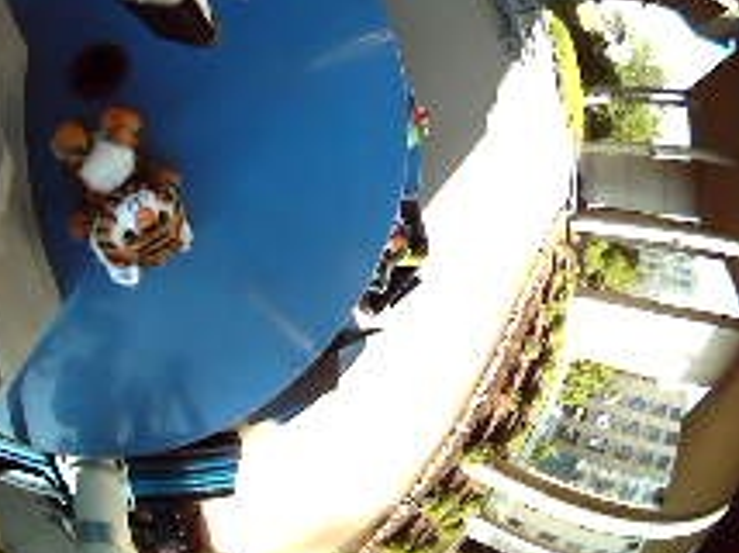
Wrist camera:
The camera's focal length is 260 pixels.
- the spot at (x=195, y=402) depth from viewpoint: 0.32 meters
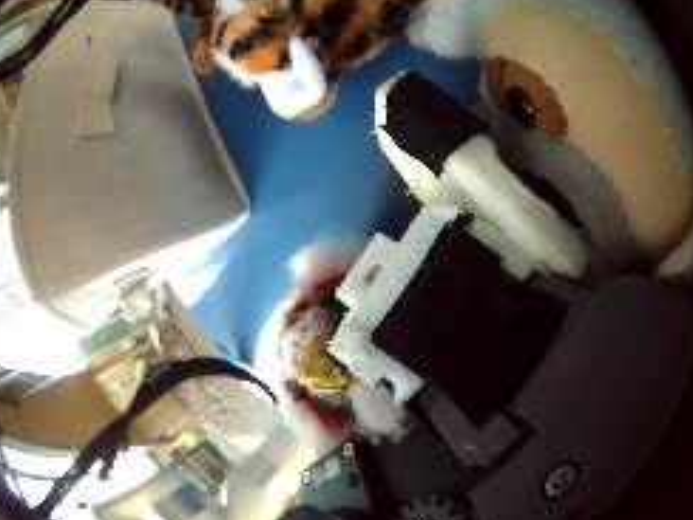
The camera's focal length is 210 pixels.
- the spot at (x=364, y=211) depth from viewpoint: 0.12 meters
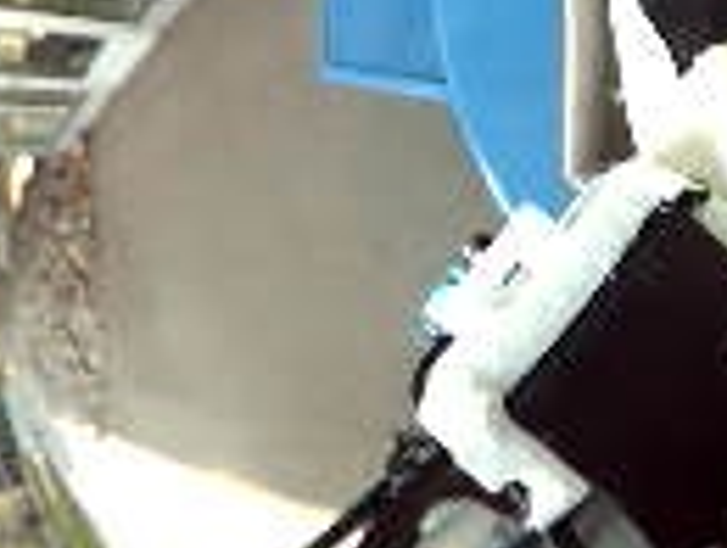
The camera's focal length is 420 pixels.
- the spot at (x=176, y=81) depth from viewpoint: 2.24 meters
